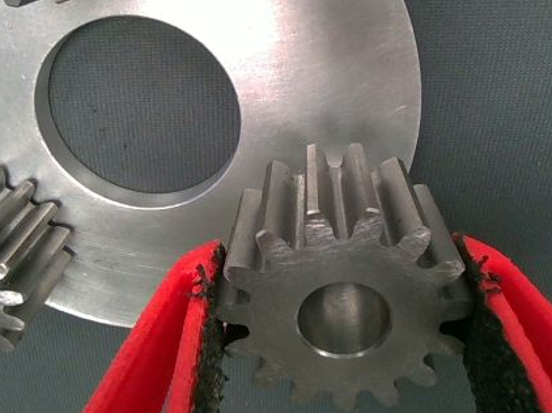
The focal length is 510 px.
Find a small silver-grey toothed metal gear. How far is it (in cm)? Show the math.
Location: (344, 268)
Edge pixels: (228, 254), (470, 299)
Size in pixels = √((470 − 228)² + (299 − 254)²) = 246 px
Physical size ≈ 3.9 cm
Distance = focal length × physical size / size in pixels = 510 × 3.9 / 246 = 8.1 cm
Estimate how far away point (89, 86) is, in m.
0.126
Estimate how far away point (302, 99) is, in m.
0.123
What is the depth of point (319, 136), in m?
0.127
